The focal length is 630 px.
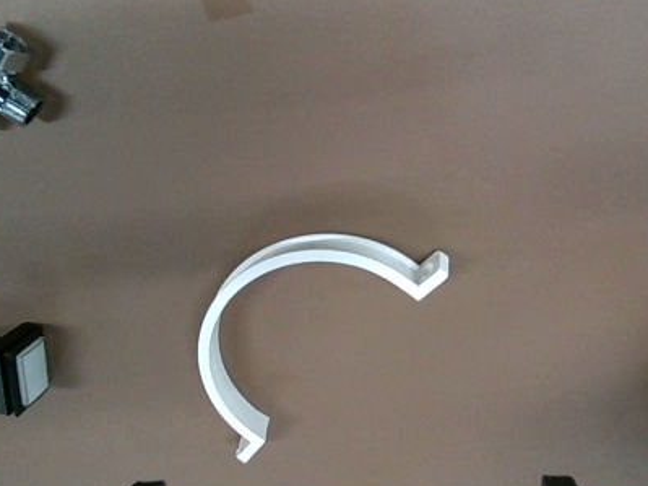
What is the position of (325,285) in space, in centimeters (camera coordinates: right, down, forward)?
(0.2, 2.6, 39.6)

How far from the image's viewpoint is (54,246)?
1.307 ft

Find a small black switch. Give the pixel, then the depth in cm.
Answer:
[4,369], 40.2 cm

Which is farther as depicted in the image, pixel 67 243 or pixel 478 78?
pixel 67 243

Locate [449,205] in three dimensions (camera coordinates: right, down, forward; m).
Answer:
(0.074, -0.022, 0.368)

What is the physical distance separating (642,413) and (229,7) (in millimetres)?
375

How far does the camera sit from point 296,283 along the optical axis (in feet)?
1.304

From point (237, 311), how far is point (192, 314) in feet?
0.095

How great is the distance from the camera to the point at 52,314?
41.9 centimetres

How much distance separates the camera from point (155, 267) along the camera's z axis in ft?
1.310

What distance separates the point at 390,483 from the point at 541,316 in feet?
0.568

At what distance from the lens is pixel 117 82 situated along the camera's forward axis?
35.4 centimetres

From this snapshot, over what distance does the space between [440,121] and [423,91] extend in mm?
19

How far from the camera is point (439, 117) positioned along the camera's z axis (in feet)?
1.140

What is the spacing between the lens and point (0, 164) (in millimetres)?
380

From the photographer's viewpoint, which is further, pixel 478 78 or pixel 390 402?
pixel 390 402

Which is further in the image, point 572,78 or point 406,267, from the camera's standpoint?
point 406,267

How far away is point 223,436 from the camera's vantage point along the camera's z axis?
452 millimetres
